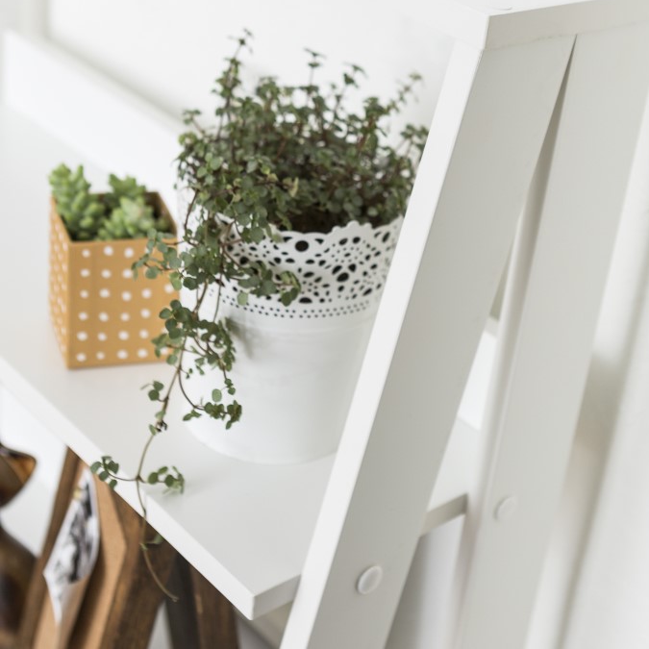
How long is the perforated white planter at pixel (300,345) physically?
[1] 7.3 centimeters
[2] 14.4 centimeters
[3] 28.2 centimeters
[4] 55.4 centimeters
2
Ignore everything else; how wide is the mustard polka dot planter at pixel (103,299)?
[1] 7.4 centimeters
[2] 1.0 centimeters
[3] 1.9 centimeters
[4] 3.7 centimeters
1
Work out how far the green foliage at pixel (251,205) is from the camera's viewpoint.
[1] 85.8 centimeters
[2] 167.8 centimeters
1
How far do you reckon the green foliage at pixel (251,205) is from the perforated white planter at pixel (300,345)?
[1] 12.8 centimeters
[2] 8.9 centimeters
2
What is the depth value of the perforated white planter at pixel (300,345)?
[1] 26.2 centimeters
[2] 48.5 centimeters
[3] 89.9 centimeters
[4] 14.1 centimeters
3
